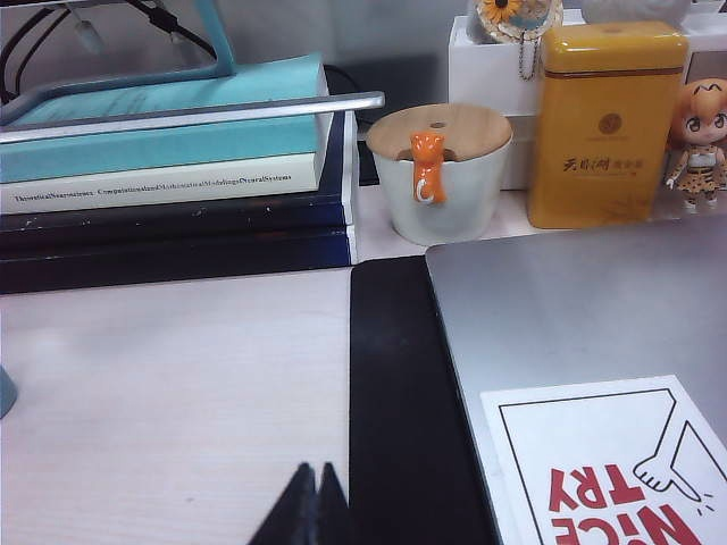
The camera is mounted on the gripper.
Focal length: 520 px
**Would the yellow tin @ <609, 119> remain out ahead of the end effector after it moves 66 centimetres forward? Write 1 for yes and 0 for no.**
0

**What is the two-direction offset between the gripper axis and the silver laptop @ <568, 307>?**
Right 12.0 centimetres, then down 9.2 centimetres.

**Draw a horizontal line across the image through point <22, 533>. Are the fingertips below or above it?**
Above.

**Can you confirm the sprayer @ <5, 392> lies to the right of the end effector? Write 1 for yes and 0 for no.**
0

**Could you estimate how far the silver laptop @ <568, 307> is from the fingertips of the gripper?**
~23.8 centimetres.

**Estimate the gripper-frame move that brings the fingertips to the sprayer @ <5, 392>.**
Left 20.1 centimetres, then down 13.1 centimetres, then forward 14.8 centimetres.

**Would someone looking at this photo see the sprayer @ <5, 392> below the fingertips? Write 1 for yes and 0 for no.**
0.

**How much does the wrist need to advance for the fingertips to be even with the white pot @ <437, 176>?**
~26.0 centimetres.

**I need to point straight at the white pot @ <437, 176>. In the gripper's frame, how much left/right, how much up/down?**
Right 4.8 centimetres, then down 4.2 centimetres.

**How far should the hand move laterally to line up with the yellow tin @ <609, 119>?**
Right 15.6 centimetres.

